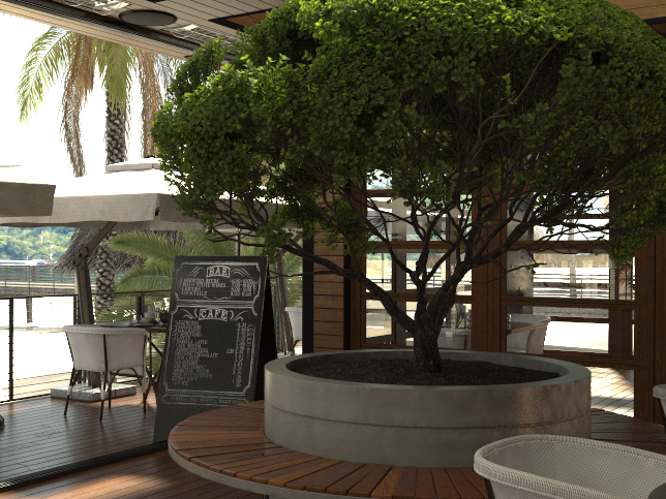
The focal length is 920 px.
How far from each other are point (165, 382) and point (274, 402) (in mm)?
2755

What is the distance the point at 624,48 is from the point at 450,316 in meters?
4.43

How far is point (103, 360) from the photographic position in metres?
7.71

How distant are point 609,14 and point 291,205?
2.42m

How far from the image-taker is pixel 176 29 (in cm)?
634

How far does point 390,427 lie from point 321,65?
5.06 feet

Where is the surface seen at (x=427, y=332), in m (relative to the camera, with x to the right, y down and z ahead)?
(0.44, 0.38, 4.25)

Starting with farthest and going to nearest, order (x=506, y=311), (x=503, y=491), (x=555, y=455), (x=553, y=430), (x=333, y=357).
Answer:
(x=506, y=311) → (x=333, y=357) → (x=553, y=430) → (x=555, y=455) → (x=503, y=491)

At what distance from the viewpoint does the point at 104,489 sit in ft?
17.8

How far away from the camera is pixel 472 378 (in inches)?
170

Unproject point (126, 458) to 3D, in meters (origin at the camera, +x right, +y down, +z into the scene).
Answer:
(-1.41, 1.42, 6.21)

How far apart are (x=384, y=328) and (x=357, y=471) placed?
4.28 meters

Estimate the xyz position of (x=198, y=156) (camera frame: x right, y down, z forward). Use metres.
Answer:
(-0.54, -0.37, 3.64)

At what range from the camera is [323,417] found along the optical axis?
401 cm

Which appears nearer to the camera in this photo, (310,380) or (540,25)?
(540,25)

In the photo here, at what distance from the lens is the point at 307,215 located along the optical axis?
547 centimetres

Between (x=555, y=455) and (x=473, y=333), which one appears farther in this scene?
(x=473, y=333)

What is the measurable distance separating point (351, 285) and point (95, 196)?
235cm

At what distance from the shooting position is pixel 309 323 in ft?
27.0

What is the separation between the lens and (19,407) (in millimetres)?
8262

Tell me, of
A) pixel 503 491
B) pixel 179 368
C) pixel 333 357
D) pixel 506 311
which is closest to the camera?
pixel 503 491

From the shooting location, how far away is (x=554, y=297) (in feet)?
23.6
